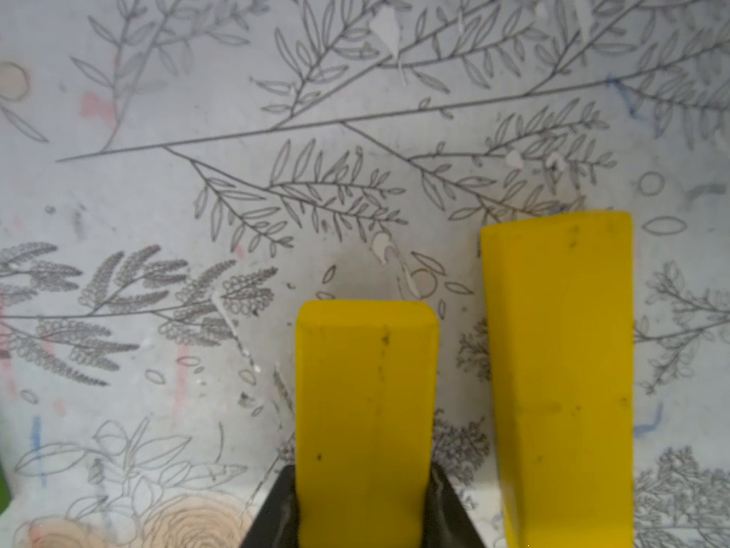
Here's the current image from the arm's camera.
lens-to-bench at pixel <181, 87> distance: 0.086 m.
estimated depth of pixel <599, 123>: 0.092 m.
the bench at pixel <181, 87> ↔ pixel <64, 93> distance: 0.028 m.
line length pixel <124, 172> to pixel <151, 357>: 0.045 m.
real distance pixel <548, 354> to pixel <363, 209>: 0.054 m.
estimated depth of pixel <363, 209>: 0.093 m.
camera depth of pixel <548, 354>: 0.085 m.
